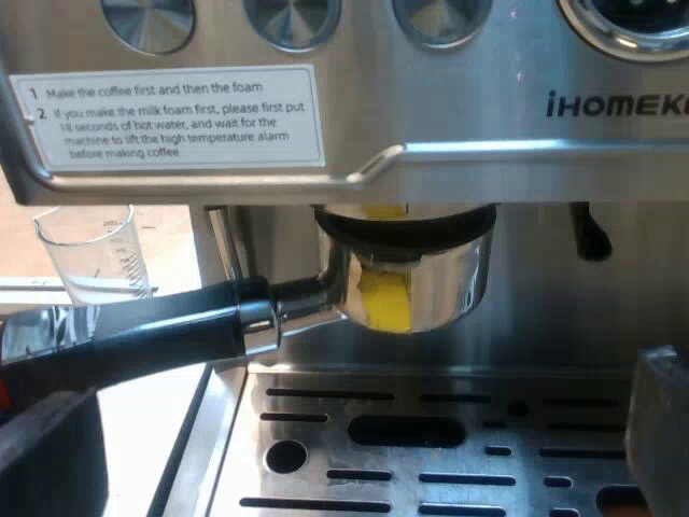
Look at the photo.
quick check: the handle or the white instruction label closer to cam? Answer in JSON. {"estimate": "white instruction label"}
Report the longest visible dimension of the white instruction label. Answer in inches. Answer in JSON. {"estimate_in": 2.7}
